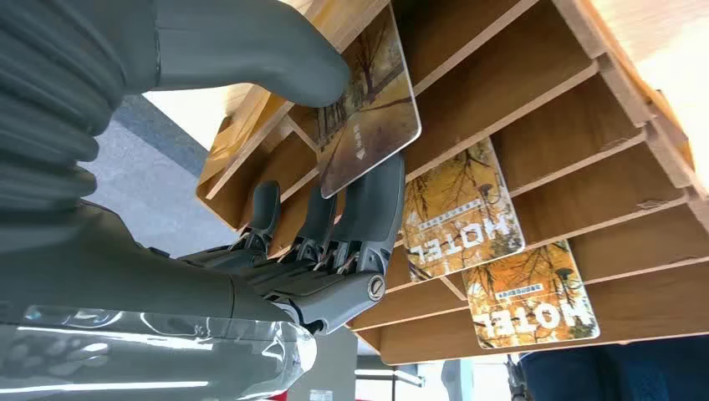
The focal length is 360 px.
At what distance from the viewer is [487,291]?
0.207 meters

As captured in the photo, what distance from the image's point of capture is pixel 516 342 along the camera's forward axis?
0.645 feet

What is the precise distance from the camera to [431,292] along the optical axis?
239mm
